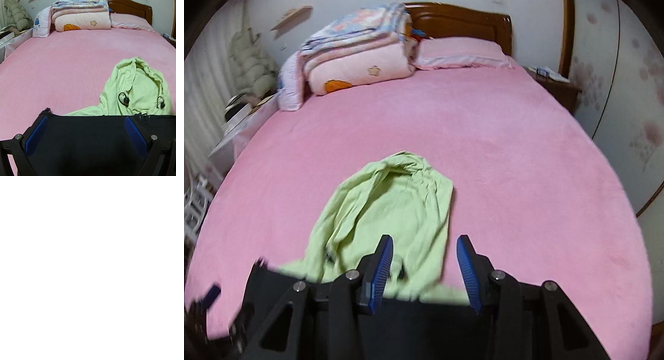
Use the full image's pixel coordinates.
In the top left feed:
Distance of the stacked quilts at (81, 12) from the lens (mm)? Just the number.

766

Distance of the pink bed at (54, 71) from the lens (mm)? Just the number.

418

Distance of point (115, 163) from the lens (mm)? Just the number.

147

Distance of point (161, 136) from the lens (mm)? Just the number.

170

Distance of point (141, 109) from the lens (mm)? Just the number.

243

